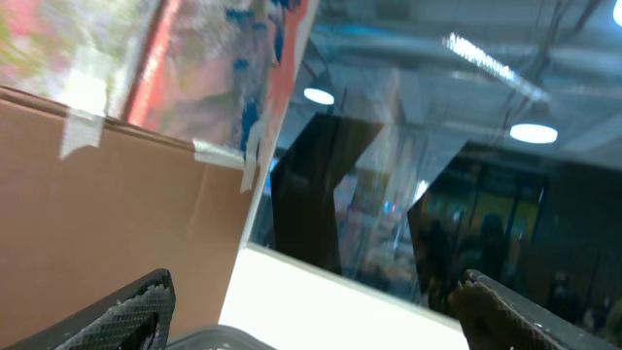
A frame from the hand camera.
### how far between the cardboard box located at x=107, y=233 and point x=293, y=134
(A) 0.95 metres
(B) 0.54 metres
(B)

### For this image, determine the depth of the cardboard box located at x=107, y=233.
(A) 0.52 metres
(B) 1.12 metres
(A)

### For point x=21, y=183 and point x=365, y=24, whose distance to the camera is larger?
(A) point x=21, y=183
(B) point x=365, y=24
(B)

